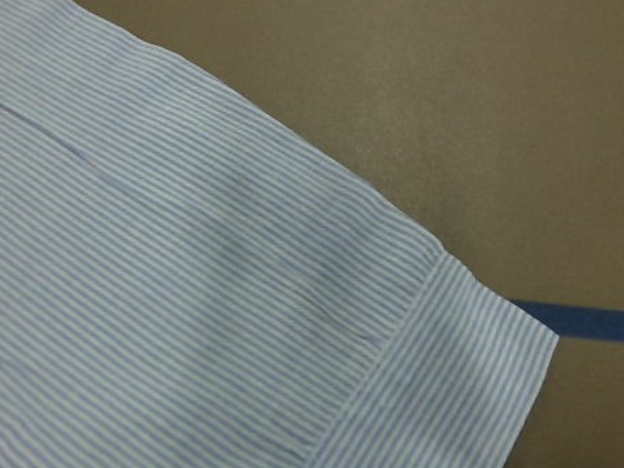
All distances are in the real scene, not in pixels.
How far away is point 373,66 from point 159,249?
10.2 centimetres

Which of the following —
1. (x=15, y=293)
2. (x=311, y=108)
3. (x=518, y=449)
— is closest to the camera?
(x=518, y=449)

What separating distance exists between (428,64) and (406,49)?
11 millimetres

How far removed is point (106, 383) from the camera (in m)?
0.18

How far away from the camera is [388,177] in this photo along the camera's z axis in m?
0.21

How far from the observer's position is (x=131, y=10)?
0.25 meters

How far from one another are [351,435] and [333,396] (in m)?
0.01

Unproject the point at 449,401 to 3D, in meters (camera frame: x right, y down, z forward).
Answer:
(0.038, 0.047, 0.179)

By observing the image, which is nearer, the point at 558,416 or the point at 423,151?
the point at 558,416

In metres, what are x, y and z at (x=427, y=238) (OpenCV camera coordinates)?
(0.037, 0.001, 0.203)

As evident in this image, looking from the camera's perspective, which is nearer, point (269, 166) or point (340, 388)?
point (340, 388)

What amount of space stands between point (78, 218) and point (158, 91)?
0.178 ft

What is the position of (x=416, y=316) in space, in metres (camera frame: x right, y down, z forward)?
(0.031, 0.025, 0.190)

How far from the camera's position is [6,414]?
0.18 metres

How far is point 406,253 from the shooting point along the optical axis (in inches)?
7.92

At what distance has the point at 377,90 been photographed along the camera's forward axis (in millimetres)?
229

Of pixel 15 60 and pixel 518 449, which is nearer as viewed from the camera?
pixel 518 449

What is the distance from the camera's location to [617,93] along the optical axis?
0.743 ft

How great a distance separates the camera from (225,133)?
0.22 meters

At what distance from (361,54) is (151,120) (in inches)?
3.16

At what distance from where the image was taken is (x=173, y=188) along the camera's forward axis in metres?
0.21

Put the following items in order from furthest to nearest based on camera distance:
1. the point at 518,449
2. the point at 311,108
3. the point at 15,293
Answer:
the point at 311,108, the point at 15,293, the point at 518,449

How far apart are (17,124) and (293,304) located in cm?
11.7
